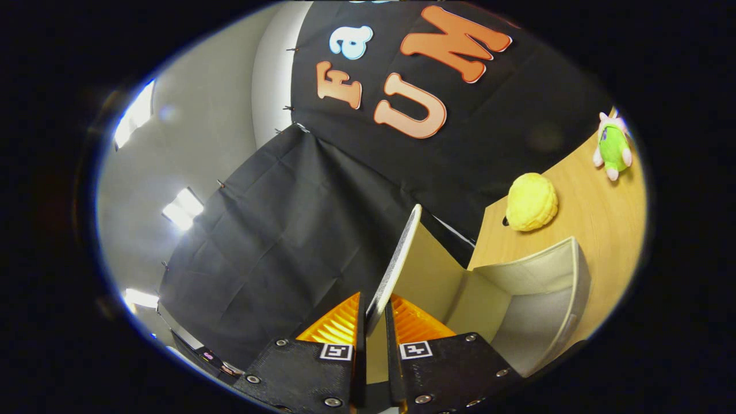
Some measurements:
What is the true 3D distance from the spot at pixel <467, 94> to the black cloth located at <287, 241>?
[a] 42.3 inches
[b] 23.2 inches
[a] 42.3 inches
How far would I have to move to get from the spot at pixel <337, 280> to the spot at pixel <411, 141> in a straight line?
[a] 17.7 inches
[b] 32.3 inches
[b] 32.3 inches
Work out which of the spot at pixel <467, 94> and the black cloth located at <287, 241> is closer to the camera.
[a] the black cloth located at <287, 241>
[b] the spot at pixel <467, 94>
[b] the spot at pixel <467, 94>
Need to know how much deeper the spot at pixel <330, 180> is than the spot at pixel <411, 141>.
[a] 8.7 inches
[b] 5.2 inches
[a] 8.7 inches
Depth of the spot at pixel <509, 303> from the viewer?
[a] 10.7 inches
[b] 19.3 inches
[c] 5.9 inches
[a] 10.7 inches
